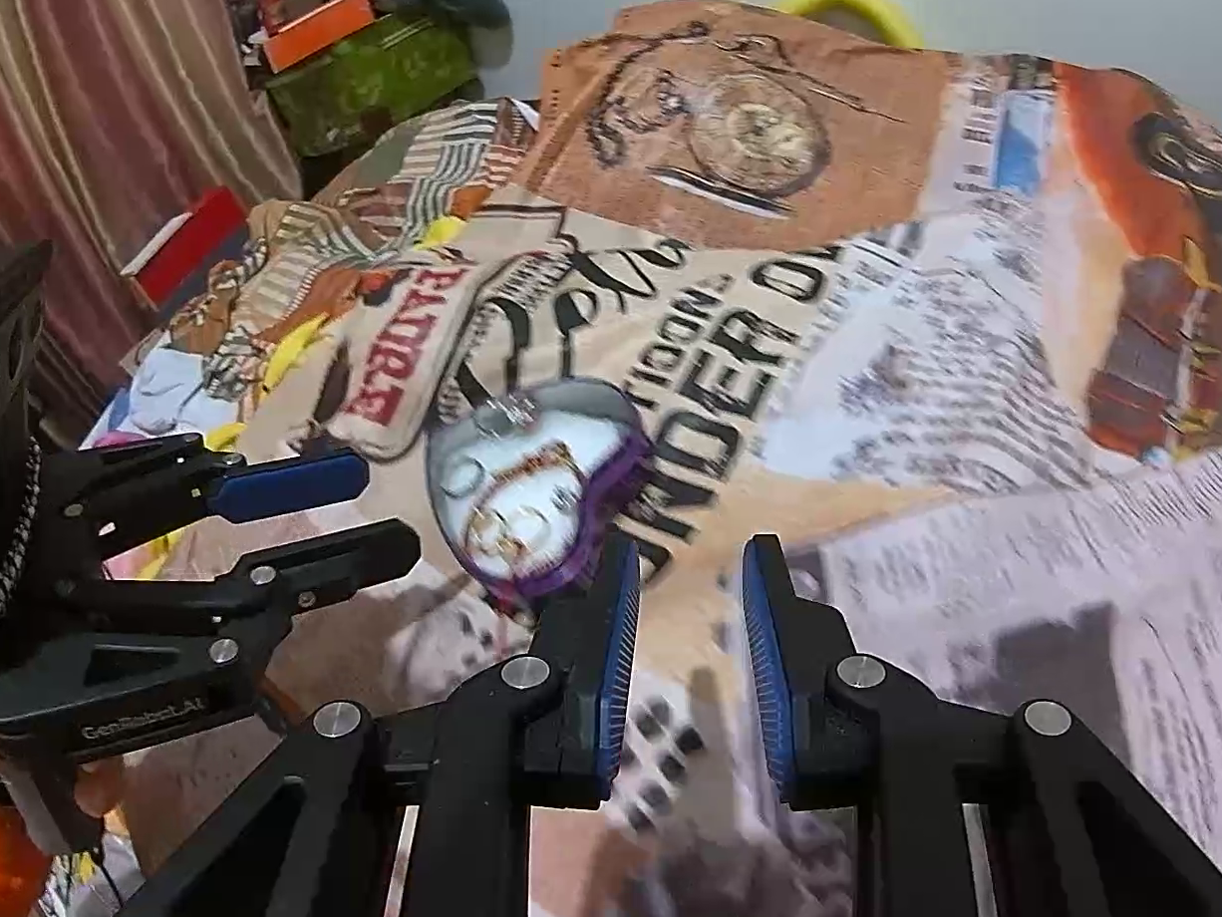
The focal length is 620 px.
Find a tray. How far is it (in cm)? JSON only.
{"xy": [541, 482], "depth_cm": 25.7}
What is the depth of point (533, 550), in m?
0.234
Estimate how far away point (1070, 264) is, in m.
0.332
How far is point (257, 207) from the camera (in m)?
0.858
